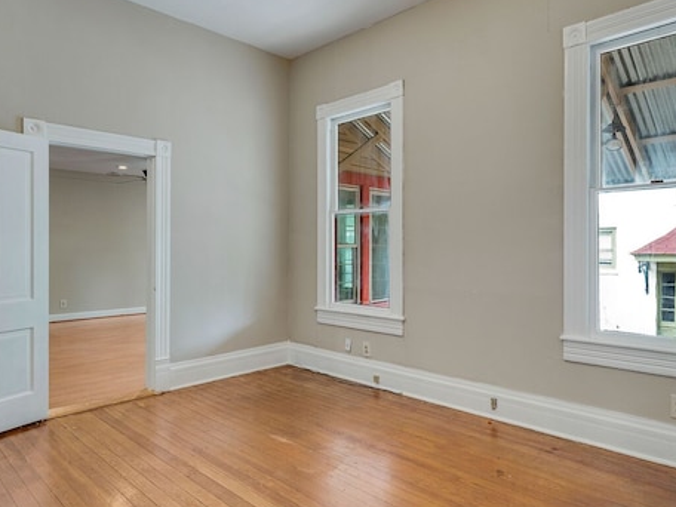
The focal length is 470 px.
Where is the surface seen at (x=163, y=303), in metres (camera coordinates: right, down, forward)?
(-1.58, 0.44, 4.17)

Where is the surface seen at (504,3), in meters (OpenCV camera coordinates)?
(1.23, -1.86, 3.46)

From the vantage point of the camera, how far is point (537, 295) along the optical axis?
335cm

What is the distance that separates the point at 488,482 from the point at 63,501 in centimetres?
223

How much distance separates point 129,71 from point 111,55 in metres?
0.18

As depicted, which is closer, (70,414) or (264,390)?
(70,414)

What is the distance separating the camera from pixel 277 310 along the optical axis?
5.15 meters

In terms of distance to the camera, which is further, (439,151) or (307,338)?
(307,338)

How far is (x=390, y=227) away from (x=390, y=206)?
0.19m

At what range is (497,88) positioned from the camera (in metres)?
3.52

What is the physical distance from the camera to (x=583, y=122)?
3137 millimetres

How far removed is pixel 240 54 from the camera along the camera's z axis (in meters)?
4.72

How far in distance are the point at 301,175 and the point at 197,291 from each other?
166cm

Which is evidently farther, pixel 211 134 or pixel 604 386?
pixel 211 134

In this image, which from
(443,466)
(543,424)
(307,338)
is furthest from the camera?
(307,338)

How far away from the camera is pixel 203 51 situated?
4.42 meters

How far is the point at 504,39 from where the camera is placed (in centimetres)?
348

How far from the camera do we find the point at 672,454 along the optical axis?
2.81 metres

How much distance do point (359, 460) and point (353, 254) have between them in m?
2.27

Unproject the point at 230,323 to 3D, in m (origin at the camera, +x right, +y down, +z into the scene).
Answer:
(-1.10, 0.71, 4.71)

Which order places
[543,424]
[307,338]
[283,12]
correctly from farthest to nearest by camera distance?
1. [307,338]
2. [283,12]
3. [543,424]

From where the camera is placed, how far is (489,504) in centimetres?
239

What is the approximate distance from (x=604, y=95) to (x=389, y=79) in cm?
178
